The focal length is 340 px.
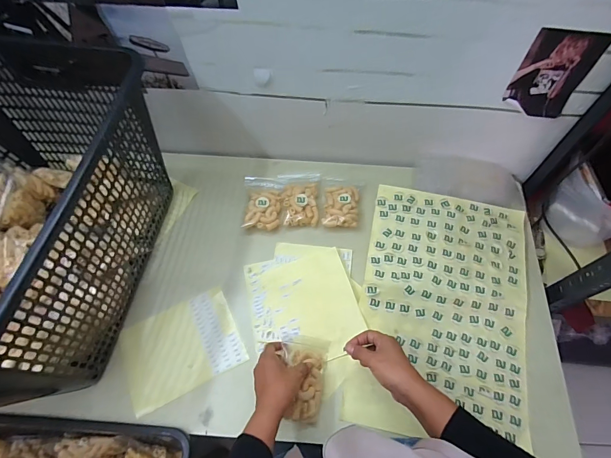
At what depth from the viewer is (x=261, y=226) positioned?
738mm

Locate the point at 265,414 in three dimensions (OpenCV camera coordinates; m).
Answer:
(-0.054, 0.259, 0.467)

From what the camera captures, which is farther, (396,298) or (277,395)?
(396,298)

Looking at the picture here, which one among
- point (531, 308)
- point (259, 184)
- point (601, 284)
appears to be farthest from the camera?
point (259, 184)

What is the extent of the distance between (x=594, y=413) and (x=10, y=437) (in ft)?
5.984

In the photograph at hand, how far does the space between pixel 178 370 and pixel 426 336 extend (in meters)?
0.467

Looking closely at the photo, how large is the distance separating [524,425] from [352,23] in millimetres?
723

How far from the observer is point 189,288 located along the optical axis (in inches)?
27.99

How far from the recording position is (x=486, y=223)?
0.692 meters

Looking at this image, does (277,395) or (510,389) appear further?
(510,389)

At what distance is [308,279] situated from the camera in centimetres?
68.5

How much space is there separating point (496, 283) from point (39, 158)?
1.009 meters

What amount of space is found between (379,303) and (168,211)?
505 millimetres

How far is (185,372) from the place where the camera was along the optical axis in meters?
0.630

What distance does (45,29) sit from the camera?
2.068 ft

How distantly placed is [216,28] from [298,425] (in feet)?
2.219

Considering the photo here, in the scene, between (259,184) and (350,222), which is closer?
(350,222)

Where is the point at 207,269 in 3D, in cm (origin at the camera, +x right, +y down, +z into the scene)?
(-20.3, 8.9, 73.1)

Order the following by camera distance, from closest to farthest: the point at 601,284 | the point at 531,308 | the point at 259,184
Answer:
the point at 601,284 < the point at 531,308 < the point at 259,184

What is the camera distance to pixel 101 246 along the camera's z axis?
1.781ft

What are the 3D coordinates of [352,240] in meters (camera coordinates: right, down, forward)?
(0.108, 0.026, 0.747)

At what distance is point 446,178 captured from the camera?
729 millimetres

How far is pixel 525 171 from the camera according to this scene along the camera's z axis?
772 mm
